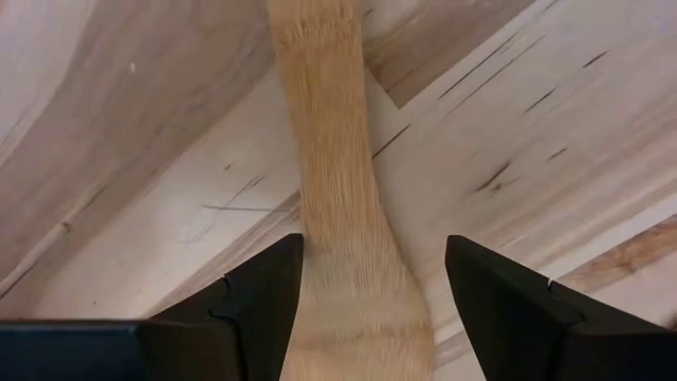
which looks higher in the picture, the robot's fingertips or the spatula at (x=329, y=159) the spatula at (x=329, y=159)
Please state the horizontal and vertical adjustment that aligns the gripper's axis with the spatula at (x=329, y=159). 0.5 inches left, 1.1 inches up
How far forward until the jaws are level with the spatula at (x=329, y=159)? 0.3 inches
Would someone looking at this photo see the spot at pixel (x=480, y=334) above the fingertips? no
